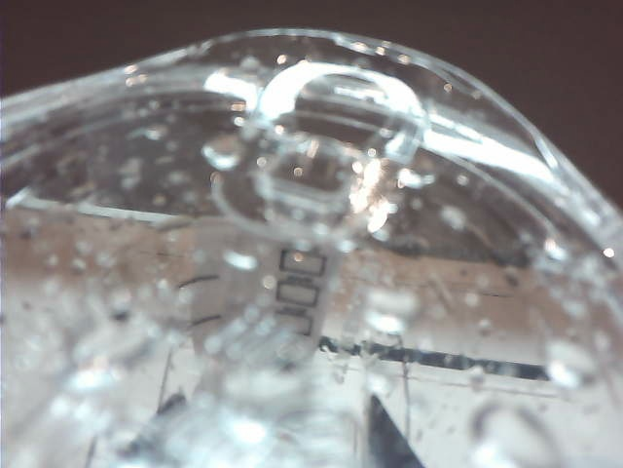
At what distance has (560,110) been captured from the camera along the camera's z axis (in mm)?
345

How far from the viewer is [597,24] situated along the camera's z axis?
1.010 feet

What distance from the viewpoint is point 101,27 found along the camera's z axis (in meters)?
0.334

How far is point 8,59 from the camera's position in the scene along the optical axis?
1.155ft

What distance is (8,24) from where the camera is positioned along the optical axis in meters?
0.335

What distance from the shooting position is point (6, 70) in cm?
35.8

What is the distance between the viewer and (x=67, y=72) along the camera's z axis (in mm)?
356
